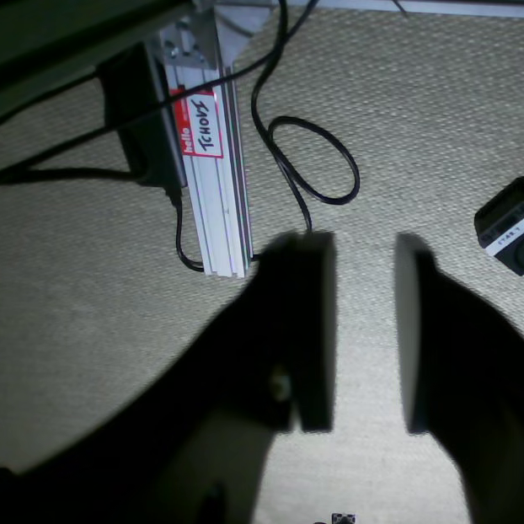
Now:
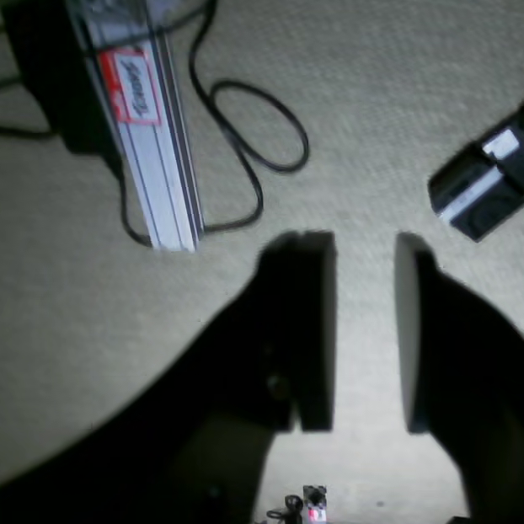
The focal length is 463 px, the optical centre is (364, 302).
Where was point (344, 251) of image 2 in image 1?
[388, 281]
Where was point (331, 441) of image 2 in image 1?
[361, 468]
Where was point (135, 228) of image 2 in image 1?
[187, 254]
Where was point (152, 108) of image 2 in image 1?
[216, 142]
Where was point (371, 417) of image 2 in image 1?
[405, 446]
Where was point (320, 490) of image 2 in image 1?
[349, 519]
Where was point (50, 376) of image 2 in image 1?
[95, 393]
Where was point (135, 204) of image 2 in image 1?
[190, 231]
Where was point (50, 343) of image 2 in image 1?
[97, 361]
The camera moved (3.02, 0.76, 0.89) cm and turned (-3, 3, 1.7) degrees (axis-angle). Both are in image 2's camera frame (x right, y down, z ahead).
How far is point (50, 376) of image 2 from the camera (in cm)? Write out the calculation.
In image 1: (95, 393)
Lens distortion: small
With the camera's turn undone = (95, 393) rotated by (3, -3, -1.7) degrees = (67, 379)
Parallax in x = 67 - 50 = 17 px
Pixels from centre = 67 - 364 = -297 px
Depth = (focal length × move right - pixels from centre × move ahead) / parallax = (463 × 3.02 - (-297) × 0.89) / 17 = (1398.26 - (-264.33)) / 17 = 1662.59 / 17 = 97.8 cm
